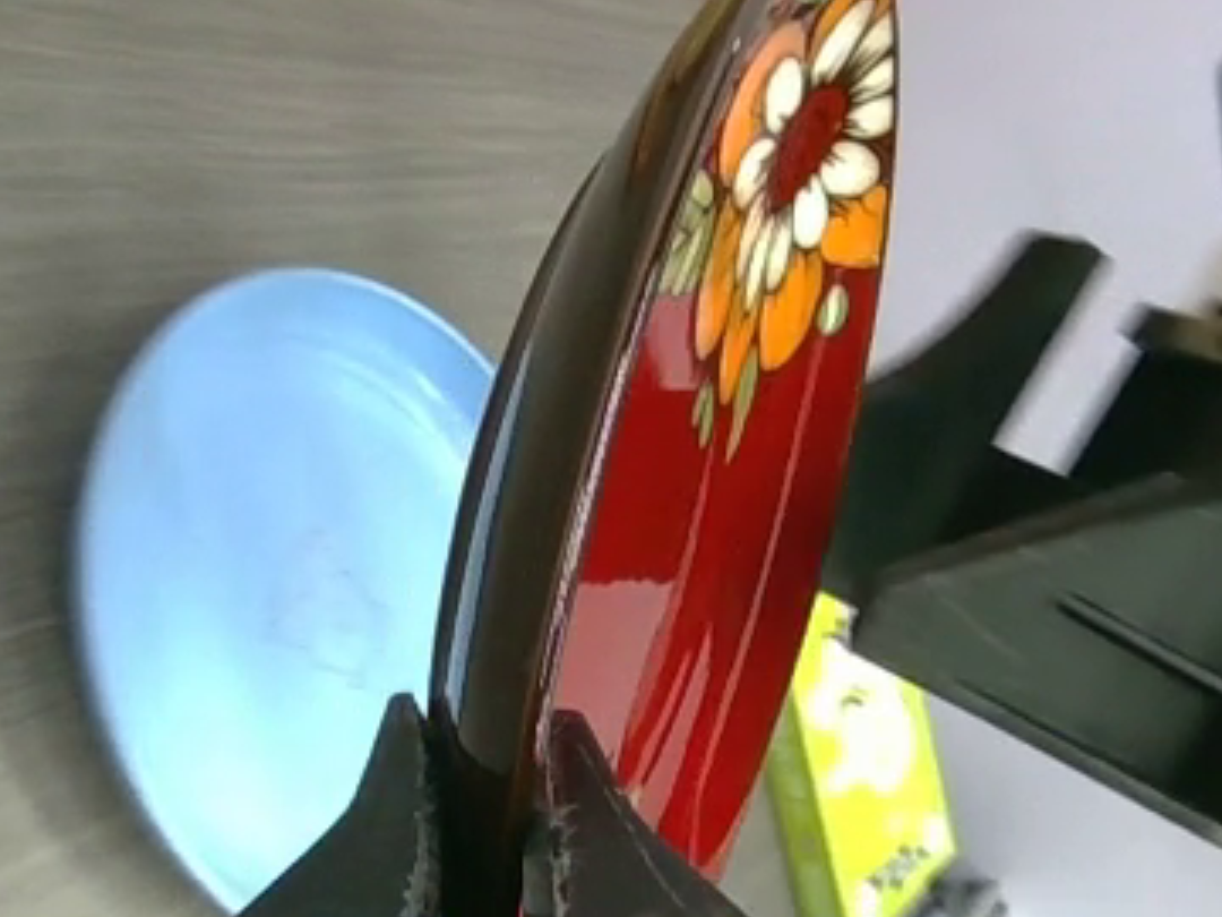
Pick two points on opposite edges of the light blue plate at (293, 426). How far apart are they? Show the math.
Physical size ≈ 17.1 cm
Edges: (194, 876), (321, 271)
Size in the image = √((321 − 194)² + (876 − 271)²) = 618 px
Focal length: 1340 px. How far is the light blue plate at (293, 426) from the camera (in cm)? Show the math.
Distance from the camera = focal length × physical size / size in the image = 1340 × 17.1 / 618 = 37.1 cm
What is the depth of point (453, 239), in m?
0.479
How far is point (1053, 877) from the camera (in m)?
0.800
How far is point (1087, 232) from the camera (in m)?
0.692
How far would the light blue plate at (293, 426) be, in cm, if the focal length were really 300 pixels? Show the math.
Distance from the camera = focal length × physical size / size in the image = 300 × 17.1 / 618 = 8.3 cm
